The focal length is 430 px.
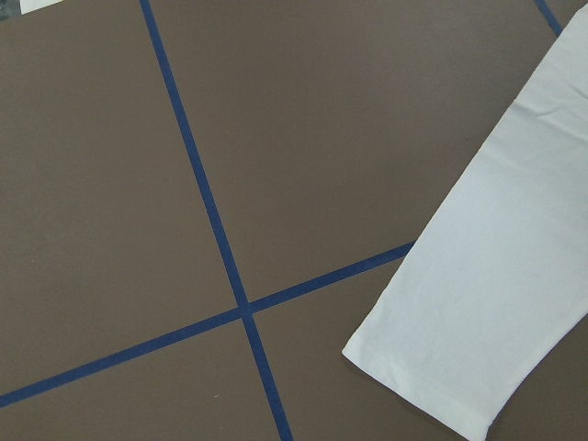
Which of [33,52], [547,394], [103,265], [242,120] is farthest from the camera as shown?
[33,52]

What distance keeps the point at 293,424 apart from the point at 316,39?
1.229 ft

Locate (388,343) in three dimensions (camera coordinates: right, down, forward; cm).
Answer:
(8.0, 10.3, 36.7)

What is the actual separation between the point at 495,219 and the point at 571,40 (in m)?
0.216

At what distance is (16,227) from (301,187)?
276 mm

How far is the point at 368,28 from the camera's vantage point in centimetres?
45.3

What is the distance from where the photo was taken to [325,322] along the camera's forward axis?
0.375m

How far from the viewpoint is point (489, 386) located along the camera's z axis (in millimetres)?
354

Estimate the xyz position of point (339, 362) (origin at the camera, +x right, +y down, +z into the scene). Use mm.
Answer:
(38, 119, 365)

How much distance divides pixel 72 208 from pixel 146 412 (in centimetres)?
20.3

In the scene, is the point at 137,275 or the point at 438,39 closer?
the point at 137,275

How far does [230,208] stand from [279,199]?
4.8 cm

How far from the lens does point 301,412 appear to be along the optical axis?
0.356 m

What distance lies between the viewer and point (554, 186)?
39.8cm

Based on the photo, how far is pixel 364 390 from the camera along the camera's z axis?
0.359 meters

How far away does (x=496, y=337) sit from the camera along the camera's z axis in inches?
14.36

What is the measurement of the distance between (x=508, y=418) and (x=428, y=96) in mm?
300

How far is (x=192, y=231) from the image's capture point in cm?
40.1

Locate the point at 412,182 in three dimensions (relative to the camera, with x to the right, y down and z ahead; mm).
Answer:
(112, -39, 406)

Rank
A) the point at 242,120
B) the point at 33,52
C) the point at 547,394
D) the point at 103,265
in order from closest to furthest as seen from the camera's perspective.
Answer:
the point at 547,394
the point at 103,265
the point at 242,120
the point at 33,52

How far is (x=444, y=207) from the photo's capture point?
0.397 m

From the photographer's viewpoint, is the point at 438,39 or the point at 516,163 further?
the point at 438,39
